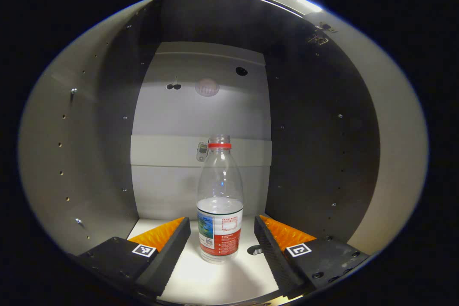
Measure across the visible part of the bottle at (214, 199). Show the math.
True size ≈ 5.7 cm
Edges: (197, 199), (243, 199)
Apparent size = 243 - 197 = 46 px
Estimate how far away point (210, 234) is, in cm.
15.3
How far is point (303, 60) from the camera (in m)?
0.192
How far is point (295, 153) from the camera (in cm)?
25.7
